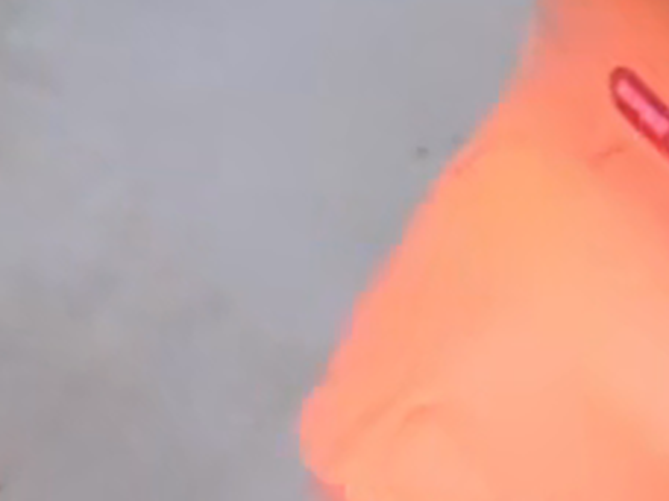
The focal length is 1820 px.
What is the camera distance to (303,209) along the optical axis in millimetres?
1654

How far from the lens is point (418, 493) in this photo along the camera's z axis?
2.529ft

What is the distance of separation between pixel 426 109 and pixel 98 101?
0.306m

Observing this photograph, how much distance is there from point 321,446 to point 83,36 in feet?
3.310

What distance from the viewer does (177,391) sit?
1594 mm

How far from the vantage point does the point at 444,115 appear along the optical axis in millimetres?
1692

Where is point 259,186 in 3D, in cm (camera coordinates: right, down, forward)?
(-6.7, -5.9, 167.3)

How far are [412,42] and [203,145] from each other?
0.220 meters

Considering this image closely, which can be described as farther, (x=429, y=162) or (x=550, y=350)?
(x=429, y=162)

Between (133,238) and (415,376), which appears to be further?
(133,238)

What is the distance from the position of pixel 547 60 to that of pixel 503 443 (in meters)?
0.163

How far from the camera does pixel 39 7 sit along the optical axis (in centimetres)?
178.7

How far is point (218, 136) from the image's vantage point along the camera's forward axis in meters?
1.707

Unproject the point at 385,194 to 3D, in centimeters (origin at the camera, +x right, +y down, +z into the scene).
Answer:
(4.7, -5.0, 165.4)

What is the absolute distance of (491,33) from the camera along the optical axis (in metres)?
1.733

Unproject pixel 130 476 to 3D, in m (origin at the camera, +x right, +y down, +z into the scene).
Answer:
(-0.168, 0.188, 1.551)

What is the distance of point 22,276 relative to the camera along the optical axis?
1.656 m

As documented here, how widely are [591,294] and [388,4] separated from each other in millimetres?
1072

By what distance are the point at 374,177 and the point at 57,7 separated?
0.364 m

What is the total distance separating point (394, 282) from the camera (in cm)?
82.4

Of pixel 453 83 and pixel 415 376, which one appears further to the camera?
pixel 453 83
